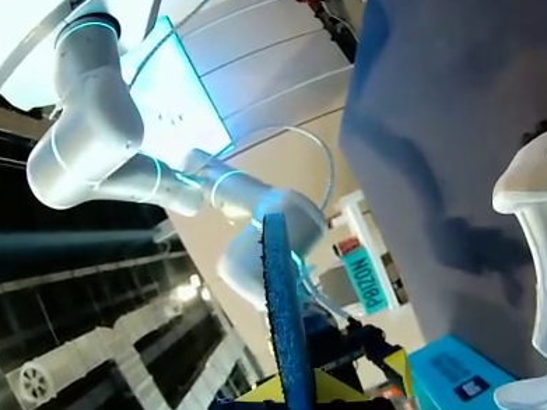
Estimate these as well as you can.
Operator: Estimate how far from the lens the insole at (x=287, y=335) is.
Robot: Maybe 6.6 centimetres.
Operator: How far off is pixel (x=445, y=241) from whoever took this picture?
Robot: Its depth is about 47.2 centimetres.
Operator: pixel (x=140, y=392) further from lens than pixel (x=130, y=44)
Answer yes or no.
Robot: Yes.
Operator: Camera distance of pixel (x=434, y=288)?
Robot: Pixel (x=434, y=288) sits about 61.4 centimetres away.
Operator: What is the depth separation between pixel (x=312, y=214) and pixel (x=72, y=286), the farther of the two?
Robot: Approximately 362.0 centimetres.
